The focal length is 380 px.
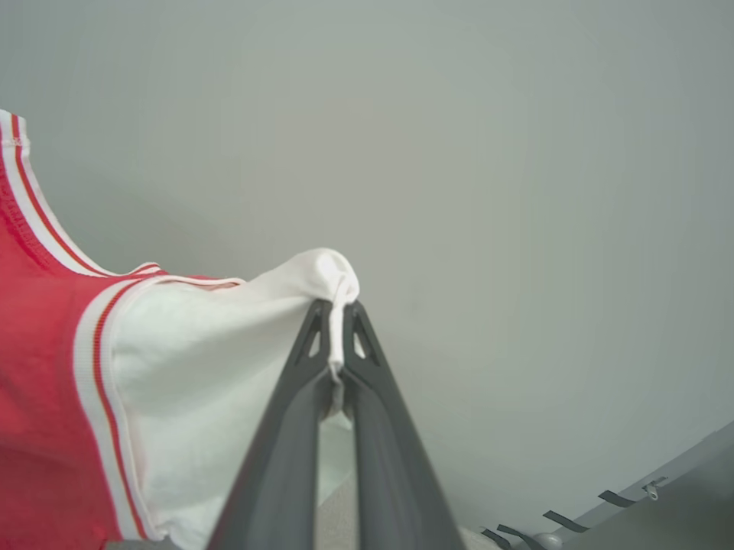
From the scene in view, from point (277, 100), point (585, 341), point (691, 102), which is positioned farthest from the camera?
point (585, 341)

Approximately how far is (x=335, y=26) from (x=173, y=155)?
0.246 meters

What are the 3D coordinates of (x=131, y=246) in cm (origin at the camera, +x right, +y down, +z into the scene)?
(-35.0, -4.3, 52.3)

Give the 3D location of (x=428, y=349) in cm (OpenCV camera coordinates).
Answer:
(7.3, 9.1, 47.3)

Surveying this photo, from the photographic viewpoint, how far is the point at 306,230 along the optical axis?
43.4cm

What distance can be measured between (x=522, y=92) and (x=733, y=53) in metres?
0.136

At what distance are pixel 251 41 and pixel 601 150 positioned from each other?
32.4 centimetres

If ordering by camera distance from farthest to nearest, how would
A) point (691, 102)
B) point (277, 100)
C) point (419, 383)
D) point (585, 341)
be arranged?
point (419, 383) > point (585, 341) > point (277, 100) > point (691, 102)

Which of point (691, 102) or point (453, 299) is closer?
point (691, 102)

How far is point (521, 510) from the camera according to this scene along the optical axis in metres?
0.585

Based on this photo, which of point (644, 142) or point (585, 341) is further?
point (585, 341)

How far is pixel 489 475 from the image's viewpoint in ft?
1.828

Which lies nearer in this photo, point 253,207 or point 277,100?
point 277,100

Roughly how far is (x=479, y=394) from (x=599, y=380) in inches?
5.08

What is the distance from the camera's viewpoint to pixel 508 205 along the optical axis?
36.7cm

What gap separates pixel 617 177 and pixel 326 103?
0.854ft

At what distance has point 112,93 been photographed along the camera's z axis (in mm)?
412

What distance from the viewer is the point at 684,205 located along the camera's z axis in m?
0.331

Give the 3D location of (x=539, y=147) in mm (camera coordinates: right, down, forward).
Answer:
(144, -108, 333)

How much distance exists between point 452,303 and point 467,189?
13.1 centimetres

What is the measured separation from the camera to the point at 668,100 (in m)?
0.296

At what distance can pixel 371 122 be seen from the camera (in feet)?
1.171

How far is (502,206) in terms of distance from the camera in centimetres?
36.9
